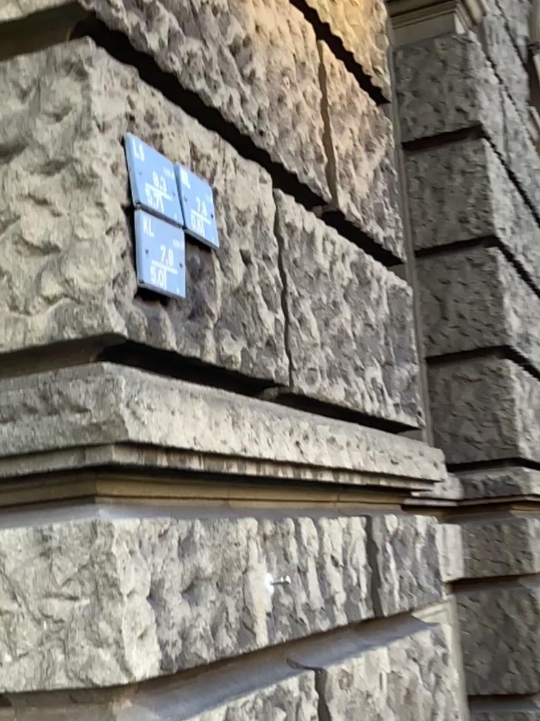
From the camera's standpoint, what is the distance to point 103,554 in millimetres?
1569

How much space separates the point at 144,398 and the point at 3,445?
0.24 m

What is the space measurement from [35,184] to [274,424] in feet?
2.26

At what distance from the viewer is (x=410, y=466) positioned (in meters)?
3.01

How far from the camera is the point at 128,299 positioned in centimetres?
170

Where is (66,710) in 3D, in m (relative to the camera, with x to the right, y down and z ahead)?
(-0.31, 0.54, 1.66)

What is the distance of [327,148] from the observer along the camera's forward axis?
9.42 feet

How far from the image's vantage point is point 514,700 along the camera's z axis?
467 centimetres

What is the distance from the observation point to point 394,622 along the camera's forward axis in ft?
9.18

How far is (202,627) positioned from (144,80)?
0.92 meters

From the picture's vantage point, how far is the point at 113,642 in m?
1.54

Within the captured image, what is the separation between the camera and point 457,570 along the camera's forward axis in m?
4.65

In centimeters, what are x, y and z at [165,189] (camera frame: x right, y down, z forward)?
(-17, -28, 185)

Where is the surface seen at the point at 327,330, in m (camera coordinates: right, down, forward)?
(0.13, -0.07, 2.57)

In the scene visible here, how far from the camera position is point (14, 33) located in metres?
1.77
